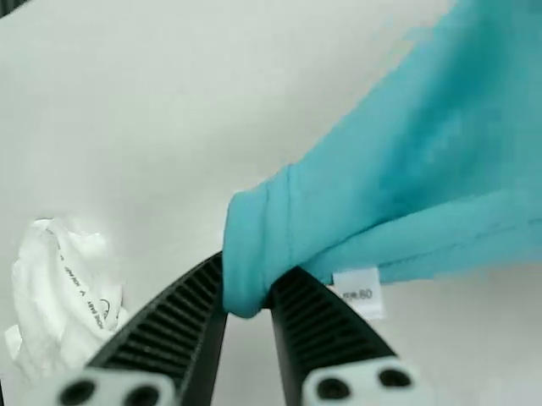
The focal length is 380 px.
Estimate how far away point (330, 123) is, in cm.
31.7
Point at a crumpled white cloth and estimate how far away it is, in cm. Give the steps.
Pixel: (59, 288)
Edges: (14, 297), (122, 308)
Size in pixels = √((122 - 14)² + (308 - 297)²) = 109 px
Actual size ≈ 9.7 cm
Depth = focal length × actual size / size in pixels = 380 × 9.7 / 109 = 33.8 cm
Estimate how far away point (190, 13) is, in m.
0.364
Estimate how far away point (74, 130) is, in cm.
40.9
